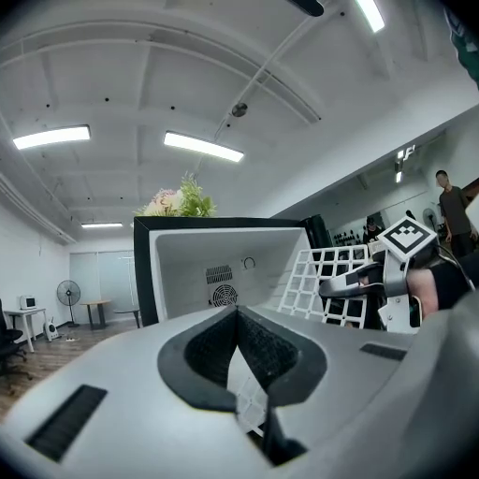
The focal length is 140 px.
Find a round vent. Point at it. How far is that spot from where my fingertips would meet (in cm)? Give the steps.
Where the fingertips would meet: at (242, 301), depth ~ 11.0 cm
Round vent: at (225, 295), depth ~ 40.8 cm
Forward = object depth - fingertip depth = 40.8 - 11.0 = 29.8 cm
Right of the fingertips ~ -2.9 cm
Down from the fingertips ~ 12.3 cm
Straight-line distance = sqrt(forward**2 + right**2 + down**2) = sqrt(29.8**2 + (-2.9)**2 + 12.3**2) = 32.4 cm
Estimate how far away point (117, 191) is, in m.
3.13
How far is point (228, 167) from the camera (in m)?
3.40
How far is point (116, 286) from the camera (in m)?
3.43
